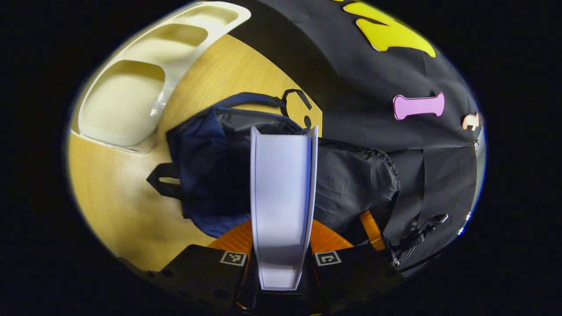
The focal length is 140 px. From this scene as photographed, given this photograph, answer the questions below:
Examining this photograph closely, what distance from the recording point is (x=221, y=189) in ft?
0.650

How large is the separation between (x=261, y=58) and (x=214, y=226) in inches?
19.52

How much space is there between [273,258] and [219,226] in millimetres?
156

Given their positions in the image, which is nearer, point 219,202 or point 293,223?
point 293,223

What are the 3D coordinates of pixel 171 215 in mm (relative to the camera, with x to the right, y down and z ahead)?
(-175, 102, 152)

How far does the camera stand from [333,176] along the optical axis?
0.220 meters

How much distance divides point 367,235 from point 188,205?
12.89 inches

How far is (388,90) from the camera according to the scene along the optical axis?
1.007ft

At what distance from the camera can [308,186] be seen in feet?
0.282

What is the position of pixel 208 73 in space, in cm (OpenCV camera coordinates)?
(-14.7, -19.7, 20.3)

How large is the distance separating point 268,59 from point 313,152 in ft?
1.483

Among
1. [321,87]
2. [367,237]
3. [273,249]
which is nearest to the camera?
[273,249]

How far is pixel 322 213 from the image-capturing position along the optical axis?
23.0 cm

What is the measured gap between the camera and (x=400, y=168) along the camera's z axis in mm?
530

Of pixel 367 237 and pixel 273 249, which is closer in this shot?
pixel 273 249

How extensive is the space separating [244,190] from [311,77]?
0.463 m

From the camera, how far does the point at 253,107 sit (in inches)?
11.63

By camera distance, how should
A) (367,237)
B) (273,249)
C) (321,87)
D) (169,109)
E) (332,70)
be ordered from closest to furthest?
(273,249) < (169,109) < (367,237) < (332,70) < (321,87)

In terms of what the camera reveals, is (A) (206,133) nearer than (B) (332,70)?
Yes

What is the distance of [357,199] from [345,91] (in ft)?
1.450

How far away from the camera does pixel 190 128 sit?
17.4cm

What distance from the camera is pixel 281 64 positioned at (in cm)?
36.6

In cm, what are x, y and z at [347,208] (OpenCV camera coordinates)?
(12.5, 10.6, 22.7)
